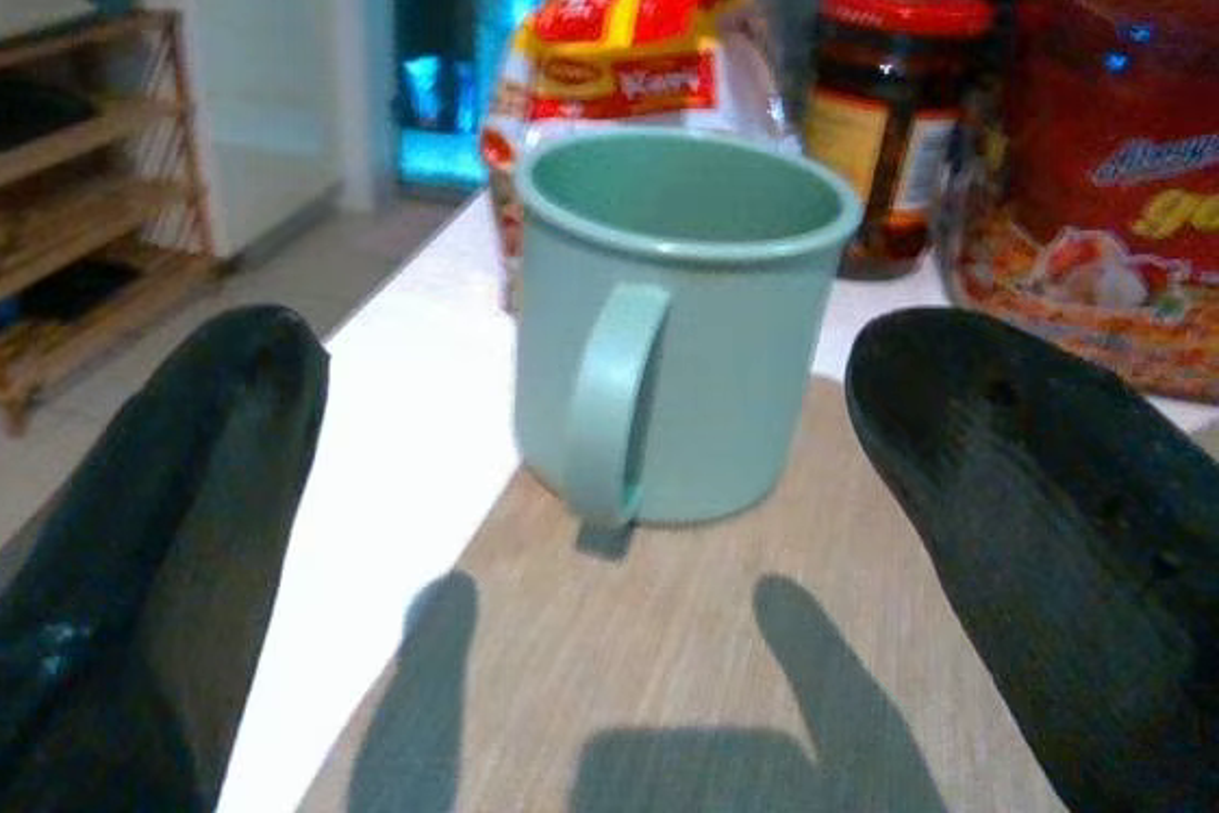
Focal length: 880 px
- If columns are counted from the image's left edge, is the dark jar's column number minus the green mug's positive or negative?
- Positive.
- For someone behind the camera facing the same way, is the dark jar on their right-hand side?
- Yes.
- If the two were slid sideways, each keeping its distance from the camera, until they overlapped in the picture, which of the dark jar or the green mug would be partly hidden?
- The dark jar.
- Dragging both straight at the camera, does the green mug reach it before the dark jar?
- Yes.
